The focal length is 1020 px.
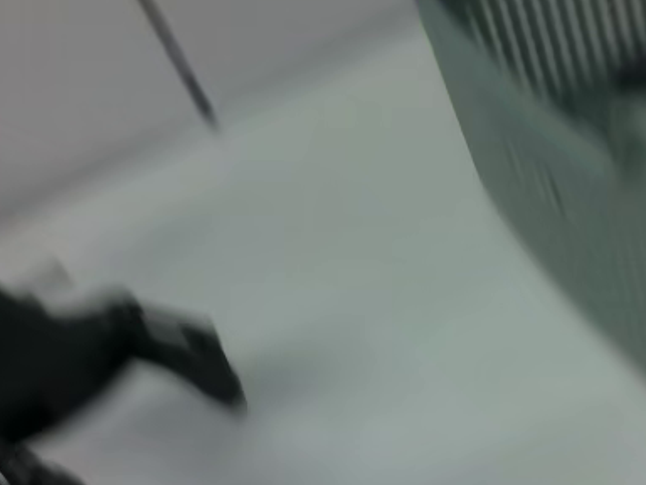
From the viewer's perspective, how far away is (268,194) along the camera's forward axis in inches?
28.64

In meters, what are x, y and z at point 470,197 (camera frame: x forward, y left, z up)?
(0.635, -0.092, 0.028)

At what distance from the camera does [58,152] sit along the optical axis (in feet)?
2.728

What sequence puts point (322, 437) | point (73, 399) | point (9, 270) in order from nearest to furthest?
point (73, 399) < point (322, 437) < point (9, 270)

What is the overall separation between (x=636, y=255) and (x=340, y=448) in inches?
7.80

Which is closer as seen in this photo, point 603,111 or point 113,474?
point 113,474

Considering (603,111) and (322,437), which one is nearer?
(322,437)

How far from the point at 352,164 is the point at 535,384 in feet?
0.885

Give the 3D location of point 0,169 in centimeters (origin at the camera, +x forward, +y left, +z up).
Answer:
(82.7, 24.9, 5.6)

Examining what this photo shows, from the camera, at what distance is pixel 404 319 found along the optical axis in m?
0.571

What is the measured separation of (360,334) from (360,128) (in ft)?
0.734

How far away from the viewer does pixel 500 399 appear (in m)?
0.496

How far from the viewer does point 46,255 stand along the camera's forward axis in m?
0.774

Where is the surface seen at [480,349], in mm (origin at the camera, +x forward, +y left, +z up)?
(529, -83, -56)

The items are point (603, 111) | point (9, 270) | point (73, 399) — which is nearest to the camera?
point (73, 399)

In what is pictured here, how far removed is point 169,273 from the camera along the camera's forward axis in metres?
0.694

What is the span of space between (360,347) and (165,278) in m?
0.182

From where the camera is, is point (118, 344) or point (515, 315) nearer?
point (118, 344)

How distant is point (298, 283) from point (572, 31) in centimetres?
22.9

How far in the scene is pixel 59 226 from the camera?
799 millimetres

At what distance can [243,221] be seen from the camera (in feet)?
2.335

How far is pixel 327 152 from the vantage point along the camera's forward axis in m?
0.744

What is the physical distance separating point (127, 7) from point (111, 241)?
176mm
